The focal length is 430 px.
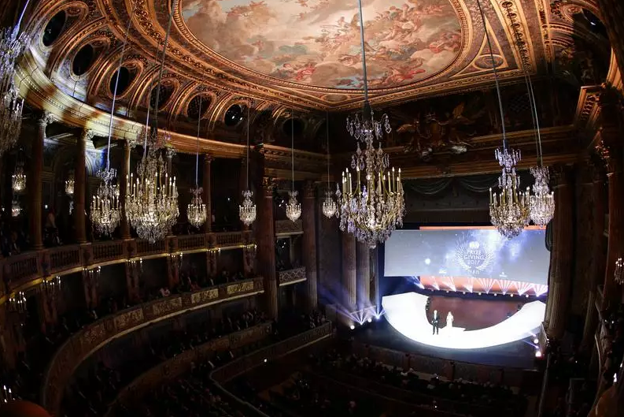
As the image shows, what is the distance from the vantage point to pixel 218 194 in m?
21.2

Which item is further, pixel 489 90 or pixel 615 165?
pixel 489 90

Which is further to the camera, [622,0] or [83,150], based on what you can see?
[83,150]

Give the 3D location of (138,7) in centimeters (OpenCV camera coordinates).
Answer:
(-388, -451, 972)

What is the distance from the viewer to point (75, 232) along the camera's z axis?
13027 millimetres

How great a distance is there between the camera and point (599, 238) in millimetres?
13201

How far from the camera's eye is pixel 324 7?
9909 mm

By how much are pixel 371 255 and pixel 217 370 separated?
34.1 feet

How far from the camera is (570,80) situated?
13.5 metres

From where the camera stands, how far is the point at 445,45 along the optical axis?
1210cm

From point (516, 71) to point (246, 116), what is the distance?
416 inches

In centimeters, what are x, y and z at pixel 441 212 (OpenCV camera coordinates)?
(654, 20, 2166)

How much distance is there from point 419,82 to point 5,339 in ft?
46.6

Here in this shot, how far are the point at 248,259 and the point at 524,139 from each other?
12.5 meters

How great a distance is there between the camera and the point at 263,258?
776 inches

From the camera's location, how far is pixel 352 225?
7513 millimetres

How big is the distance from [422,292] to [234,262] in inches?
391

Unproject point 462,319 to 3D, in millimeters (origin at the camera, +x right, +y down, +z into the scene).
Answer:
(7261, 5352, 20698)

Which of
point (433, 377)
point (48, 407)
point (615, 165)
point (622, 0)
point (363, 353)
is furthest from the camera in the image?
point (363, 353)

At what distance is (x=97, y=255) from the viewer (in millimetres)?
13726

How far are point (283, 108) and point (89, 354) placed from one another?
11694mm

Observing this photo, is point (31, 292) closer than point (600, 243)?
Yes

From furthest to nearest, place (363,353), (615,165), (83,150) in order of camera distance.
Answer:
(363,353) → (83,150) → (615,165)
